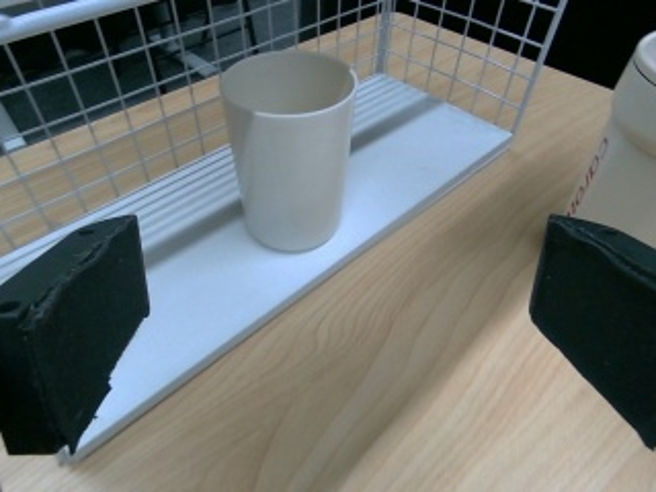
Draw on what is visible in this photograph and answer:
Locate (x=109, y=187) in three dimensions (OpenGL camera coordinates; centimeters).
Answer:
(-16.9, 4.5, -33.6)

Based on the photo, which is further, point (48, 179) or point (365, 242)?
point (48, 179)

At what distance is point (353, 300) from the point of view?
284 mm

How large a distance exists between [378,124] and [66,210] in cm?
26.0

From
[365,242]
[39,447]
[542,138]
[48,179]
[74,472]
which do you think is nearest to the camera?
[39,447]

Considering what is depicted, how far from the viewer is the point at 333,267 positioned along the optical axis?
28.5 centimetres

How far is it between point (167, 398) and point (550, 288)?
20.6 centimetres

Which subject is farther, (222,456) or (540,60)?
(540,60)

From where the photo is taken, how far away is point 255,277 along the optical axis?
0.271 m

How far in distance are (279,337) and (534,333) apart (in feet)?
0.504

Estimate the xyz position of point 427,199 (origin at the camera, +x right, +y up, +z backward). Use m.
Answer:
(0.073, 0.034, -0.334)

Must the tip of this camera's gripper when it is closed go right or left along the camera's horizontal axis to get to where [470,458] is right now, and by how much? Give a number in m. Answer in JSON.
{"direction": "right", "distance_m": 0.066}

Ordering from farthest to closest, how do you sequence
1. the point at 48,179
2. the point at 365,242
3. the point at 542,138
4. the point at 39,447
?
the point at 542,138, the point at 48,179, the point at 365,242, the point at 39,447

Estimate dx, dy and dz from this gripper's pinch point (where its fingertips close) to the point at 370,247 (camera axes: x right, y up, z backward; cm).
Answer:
(2.4, 0.1, -19.7)

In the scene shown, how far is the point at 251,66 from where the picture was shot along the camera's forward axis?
252 mm

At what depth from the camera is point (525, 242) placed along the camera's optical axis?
0.326m

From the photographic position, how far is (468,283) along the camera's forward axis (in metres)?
0.297

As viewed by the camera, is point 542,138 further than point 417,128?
Yes

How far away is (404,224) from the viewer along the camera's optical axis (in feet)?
1.084

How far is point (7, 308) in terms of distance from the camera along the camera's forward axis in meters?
0.063

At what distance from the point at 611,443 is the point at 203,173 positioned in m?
0.304

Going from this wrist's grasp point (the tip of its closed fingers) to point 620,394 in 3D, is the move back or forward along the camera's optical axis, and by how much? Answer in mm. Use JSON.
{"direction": "back", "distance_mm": 34}

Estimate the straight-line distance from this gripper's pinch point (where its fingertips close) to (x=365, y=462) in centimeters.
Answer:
15.0

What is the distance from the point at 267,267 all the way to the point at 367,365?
0.085m

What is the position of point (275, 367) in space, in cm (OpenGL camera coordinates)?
(-3.0, -6.9, -25.0)

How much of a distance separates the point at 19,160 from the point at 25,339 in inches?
14.77

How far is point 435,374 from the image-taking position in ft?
0.827
